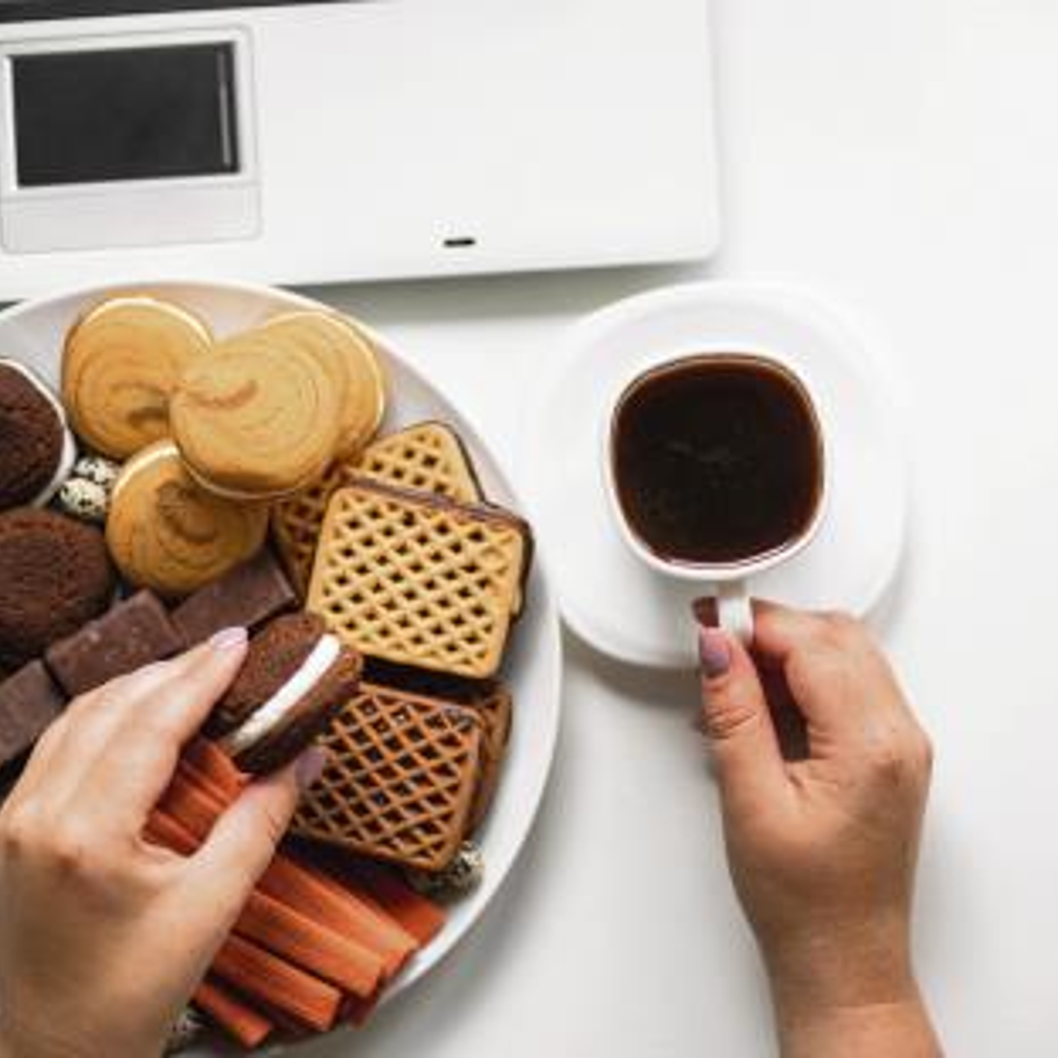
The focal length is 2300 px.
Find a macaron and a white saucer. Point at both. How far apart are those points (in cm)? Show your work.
Macaron: pixel (256, 418), depth ≈ 83.1 cm
White saucer: pixel (584, 418), depth ≈ 90.9 cm
Offset across the image ≈ 11.9 cm
Depth offset = 90.9 − 83.1 = 7.8 cm
Straight-line distance = √(offset across the image² + depth offset²) = √(11.9² + 7.8²) = 14.2 cm
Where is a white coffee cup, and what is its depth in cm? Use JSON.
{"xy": [717, 571], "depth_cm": 84.2}
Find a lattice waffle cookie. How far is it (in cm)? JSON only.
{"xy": [422, 578], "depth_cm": 85.2}
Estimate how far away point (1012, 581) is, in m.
0.938
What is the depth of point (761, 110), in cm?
93.2
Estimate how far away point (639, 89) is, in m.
0.897
